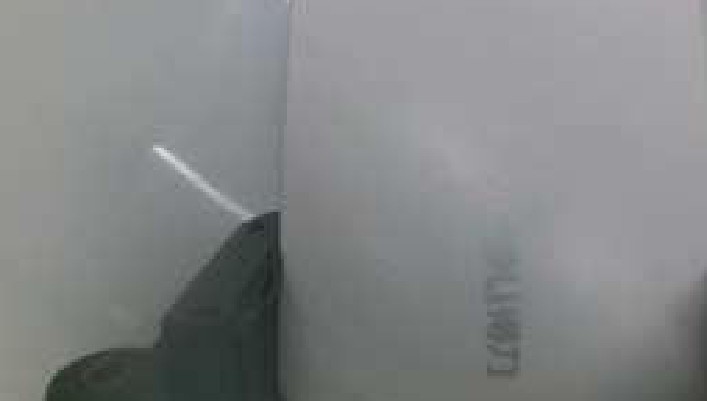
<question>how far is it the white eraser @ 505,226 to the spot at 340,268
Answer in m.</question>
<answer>Estimated: 0.022 m.</answer>
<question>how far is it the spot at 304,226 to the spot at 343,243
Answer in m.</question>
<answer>Estimated: 0.007 m.</answer>
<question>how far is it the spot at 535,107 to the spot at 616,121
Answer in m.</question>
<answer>Estimated: 0.011 m.</answer>
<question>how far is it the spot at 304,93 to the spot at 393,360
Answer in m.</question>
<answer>Estimated: 0.042 m.</answer>
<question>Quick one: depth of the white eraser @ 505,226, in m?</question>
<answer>The white eraser @ 505,226 sits about 0.075 m away.</answer>
